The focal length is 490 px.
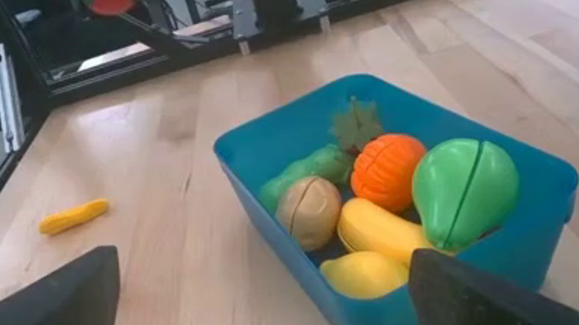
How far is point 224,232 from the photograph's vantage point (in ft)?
1.218

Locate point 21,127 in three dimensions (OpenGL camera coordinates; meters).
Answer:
(-0.366, 0.050, -0.634)

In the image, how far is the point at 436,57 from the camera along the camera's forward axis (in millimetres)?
528

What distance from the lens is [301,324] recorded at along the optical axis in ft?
0.939

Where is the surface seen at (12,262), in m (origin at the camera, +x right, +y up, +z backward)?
(-0.246, -0.089, -0.404)

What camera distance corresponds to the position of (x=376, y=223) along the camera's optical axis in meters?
0.294

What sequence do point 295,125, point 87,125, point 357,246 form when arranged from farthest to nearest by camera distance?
point 87,125 > point 295,125 > point 357,246

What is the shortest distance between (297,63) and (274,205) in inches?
12.22

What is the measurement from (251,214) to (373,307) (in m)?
0.149

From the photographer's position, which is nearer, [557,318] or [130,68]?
[557,318]

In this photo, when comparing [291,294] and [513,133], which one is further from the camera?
[513,133]

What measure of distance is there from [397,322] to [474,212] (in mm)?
70

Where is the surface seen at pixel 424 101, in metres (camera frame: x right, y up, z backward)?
(0.082, 0.037, -0.321)

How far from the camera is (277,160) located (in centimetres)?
36.6

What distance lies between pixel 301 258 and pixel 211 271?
11.6 centimetres

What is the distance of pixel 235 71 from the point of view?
0.638 meters

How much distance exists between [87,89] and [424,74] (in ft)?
1.542

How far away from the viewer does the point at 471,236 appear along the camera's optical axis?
249 mm

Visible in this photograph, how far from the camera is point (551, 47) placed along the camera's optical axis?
0.486 m

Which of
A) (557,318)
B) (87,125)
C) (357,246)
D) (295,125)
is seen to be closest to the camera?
(557,318)

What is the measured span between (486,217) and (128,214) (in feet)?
0.971

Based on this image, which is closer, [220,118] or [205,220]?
[205,220]

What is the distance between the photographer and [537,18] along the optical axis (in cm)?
54.1
